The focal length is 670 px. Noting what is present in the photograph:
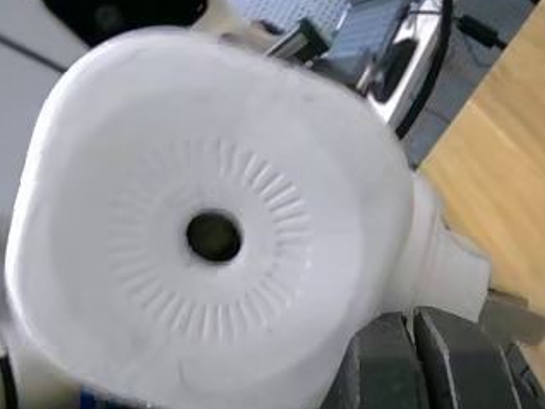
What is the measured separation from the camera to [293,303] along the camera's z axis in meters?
0.102

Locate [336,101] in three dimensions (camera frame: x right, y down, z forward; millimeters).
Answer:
(10, -15, 98)

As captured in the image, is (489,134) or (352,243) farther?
(489,134)

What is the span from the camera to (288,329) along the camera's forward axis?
0.102 metres

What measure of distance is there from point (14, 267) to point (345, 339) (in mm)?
50

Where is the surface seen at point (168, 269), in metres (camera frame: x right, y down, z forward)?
(-0.015, 0.010, 0.104)

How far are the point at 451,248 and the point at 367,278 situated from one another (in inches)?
1.09

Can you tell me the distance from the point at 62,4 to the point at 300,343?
0.492 ft

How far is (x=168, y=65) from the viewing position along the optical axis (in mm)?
99

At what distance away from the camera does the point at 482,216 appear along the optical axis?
1.902 ft

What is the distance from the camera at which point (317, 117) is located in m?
0.098

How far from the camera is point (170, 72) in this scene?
9.9cm

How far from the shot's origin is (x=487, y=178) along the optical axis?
603 millimetres

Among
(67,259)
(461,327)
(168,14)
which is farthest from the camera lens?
(168,14)

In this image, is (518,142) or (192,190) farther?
(518,142)

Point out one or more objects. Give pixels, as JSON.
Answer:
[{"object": "metal plug prong", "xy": [509, 314]}]

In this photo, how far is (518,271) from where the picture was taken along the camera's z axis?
49.4cm
